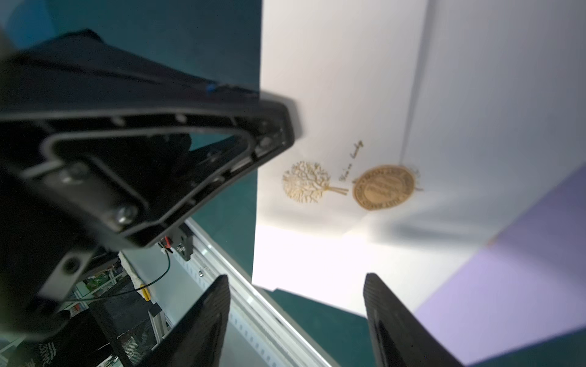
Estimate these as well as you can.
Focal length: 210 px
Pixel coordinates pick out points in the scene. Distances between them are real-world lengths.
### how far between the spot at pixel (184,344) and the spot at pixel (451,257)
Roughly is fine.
Looks like 13 centimeters.

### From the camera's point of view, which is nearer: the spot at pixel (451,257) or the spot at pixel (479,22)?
The spot at pixel (479,22).

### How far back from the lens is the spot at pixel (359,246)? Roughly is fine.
Roughly 14 centimeters from the viewpoint.

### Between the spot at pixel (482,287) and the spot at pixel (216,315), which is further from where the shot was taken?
The spot at pixel (482,287) is further away.

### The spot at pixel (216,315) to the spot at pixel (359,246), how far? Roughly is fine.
Around 9 centimeters.

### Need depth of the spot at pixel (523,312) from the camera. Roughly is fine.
Close to 10 centimeters.

